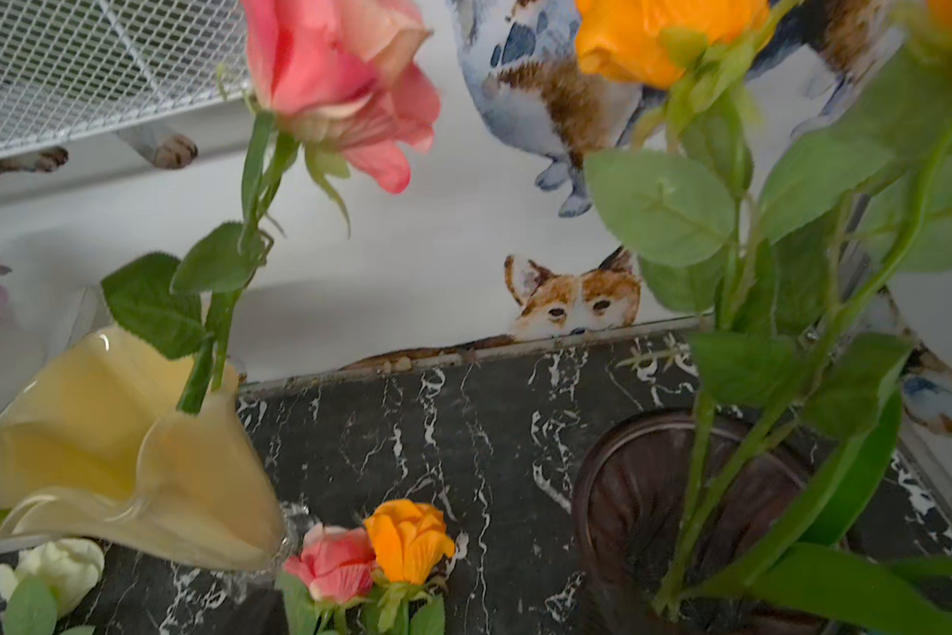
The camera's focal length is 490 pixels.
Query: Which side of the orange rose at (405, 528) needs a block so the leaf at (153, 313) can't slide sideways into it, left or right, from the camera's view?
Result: left
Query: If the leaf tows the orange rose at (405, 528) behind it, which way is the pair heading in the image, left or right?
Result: left
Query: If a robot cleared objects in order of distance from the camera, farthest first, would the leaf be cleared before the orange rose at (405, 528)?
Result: no
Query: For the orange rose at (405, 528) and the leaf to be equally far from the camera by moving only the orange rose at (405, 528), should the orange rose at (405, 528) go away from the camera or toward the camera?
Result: toward the camera
